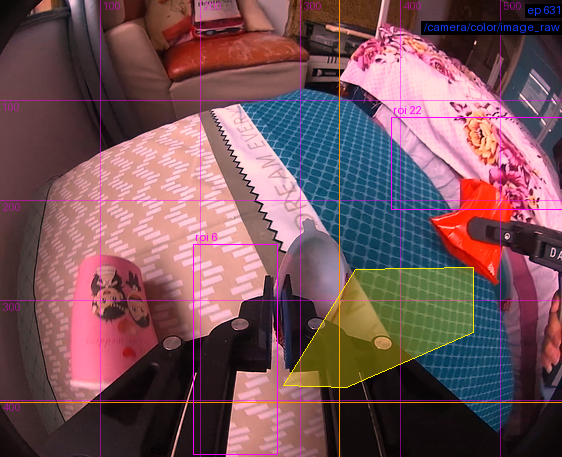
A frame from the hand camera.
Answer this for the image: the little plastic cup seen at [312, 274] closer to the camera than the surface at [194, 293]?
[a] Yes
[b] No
a
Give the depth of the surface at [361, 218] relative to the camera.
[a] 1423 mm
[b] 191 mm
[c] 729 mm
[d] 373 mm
b
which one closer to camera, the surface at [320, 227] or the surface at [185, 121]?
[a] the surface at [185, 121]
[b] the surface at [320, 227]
b
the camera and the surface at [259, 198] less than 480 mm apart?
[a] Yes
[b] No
a
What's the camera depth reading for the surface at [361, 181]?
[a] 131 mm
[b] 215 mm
b
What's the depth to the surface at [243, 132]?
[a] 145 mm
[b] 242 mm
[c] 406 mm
b
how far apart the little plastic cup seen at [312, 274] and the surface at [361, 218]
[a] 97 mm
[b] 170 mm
a
